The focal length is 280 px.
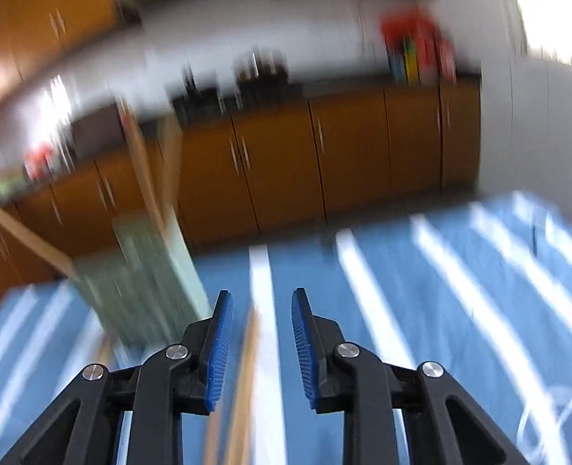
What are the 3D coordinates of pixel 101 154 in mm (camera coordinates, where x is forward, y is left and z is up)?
(1193, 953, 406)

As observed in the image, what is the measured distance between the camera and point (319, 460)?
177 millimetres

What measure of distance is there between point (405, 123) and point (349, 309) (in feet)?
4.480

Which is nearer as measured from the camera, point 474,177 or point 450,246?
point 450,246

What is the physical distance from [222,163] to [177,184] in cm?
25.6

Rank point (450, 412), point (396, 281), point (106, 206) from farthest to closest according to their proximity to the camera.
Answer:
point (106, 206), point (396, 281), point (450, 412)

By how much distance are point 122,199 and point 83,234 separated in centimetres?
39.8

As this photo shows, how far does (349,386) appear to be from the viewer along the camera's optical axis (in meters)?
0.070

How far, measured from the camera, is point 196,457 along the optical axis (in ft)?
0.608

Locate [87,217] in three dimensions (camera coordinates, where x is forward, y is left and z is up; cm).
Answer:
(132.2, 113.6, 8.0)

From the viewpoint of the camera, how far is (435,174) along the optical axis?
154.5 cm

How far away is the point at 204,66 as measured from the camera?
152.9cm

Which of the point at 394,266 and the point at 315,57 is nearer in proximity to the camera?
the point at 394,266

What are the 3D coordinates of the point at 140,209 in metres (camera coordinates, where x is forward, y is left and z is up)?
(1.362, 0.777, 0.123)

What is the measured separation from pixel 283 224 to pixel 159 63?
1337mm

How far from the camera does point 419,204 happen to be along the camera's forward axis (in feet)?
5.457

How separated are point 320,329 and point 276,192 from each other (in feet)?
4.533

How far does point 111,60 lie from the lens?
1364 mm

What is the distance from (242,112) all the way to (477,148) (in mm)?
1509

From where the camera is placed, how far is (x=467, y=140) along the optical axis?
1.452m

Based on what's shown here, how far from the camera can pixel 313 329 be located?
9.1 centimetres

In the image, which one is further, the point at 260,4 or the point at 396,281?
the point at 260,4

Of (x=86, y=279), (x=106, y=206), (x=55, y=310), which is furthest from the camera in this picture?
(x=106, y=206)
